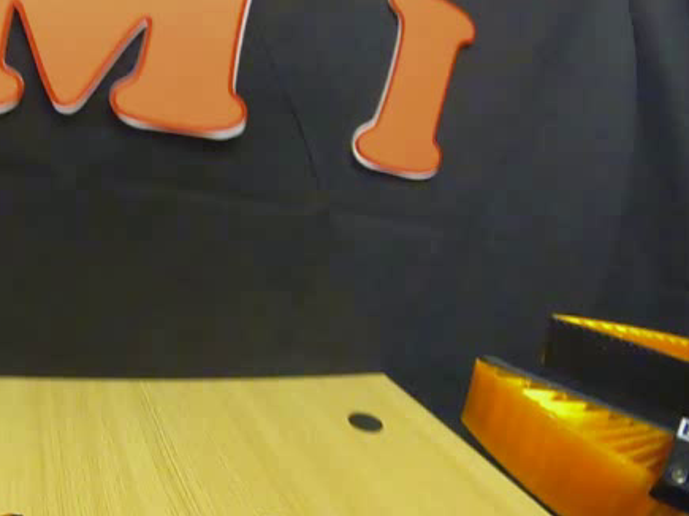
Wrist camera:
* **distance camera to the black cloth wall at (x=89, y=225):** 51.2 centimetres
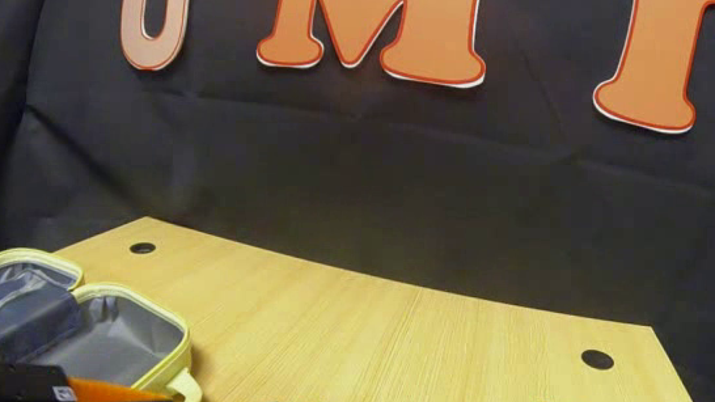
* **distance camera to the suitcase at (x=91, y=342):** 43.2 centimetres
